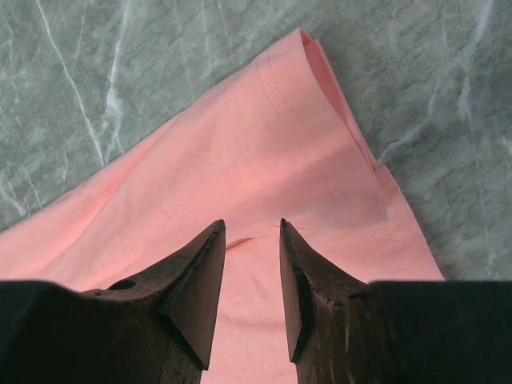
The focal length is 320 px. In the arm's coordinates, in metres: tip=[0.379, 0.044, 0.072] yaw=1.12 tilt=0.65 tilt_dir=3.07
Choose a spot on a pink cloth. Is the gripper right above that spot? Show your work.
Pink cloth: pixel (267, 148)
Going straight down, the gripper lands at: (277, 198)
Gap right in the image ≈ -0.004 m
Gap up in the image ≈ 0.031 m
Image right, in the arm's axes = (cos(yaw), sin(yaw)) = (cos(1.12), sin(1.12)) = (0.436, 0.900)
Image up, in the arm's axes = (-sin(yaw), cos(yaw)) = (-0.900, 0.436)
Move = gap right × image right + gap up × image up = -0.004 × (0.436, 0.900) + 0.031 × (-0.900, 0.436) = (-0.030, 0.010) m
Goal = tip + move = (0.379, 0.044) + (-0.030, 0.010) = (0.349, 0.054) m
Distance to move = √((-0.030)² + 0.010²) = 0.032 m
Lined up (within 0.02 m)? 0.032 ≥ 0.02, so no
